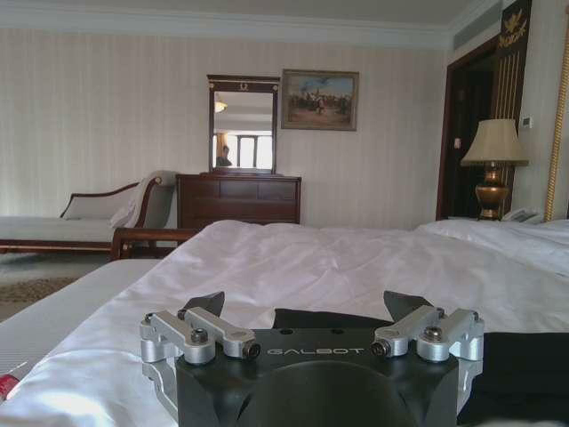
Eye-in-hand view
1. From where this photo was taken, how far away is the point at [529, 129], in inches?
About 99.5 inches.
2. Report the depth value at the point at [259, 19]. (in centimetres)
About 358.1 centimetres.
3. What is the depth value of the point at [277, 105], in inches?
About 144.4 inches.
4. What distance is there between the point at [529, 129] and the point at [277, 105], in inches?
About 88.3 inches.
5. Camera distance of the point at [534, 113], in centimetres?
About 248.1 centimetres.
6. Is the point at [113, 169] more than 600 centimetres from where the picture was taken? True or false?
False.
